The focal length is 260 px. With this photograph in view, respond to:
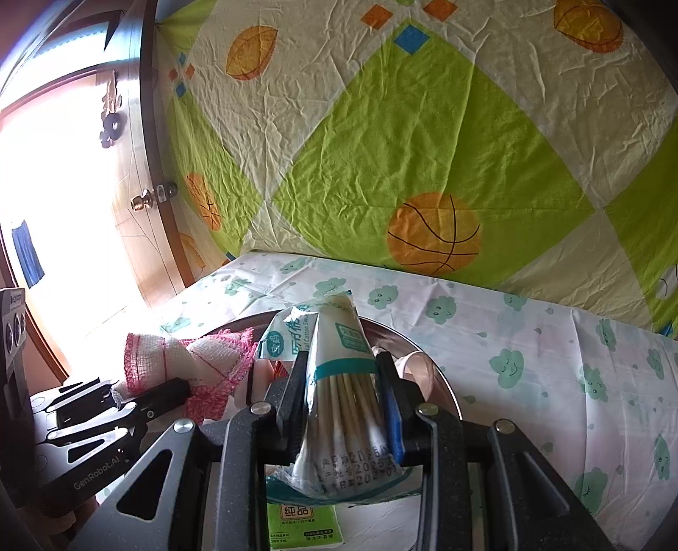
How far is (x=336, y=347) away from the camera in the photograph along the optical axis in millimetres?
101

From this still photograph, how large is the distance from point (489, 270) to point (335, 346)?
35.1 centimetres

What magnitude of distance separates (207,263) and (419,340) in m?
0.742

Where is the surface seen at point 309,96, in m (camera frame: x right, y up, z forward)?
(-0.051, 0.304, 0.319)

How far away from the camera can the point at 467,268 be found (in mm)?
376

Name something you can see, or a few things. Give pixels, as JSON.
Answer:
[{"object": "green tissue pack", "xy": [303, 524]}]

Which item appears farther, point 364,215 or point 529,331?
point 364,215

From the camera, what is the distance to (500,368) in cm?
24.6

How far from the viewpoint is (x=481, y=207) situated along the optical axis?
0.301 m

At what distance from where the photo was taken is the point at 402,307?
36.9 centimetres

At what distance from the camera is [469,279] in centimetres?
38.8

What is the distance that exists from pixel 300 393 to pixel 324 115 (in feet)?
1.271

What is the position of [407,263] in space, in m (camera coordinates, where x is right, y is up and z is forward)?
(0.109, 0.046, 0.422)

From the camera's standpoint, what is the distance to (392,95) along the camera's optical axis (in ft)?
0.881

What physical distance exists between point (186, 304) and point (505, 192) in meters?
0.561

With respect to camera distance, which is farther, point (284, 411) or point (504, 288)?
point (504, 288)

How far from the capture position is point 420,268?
1.361ft
